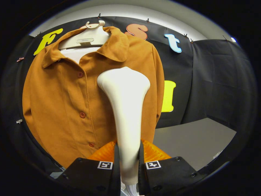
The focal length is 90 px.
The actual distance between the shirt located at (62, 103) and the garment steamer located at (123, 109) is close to 15 cm.
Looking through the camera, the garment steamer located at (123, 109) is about 11 cm away.
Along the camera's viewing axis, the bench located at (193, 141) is 24 cm out.
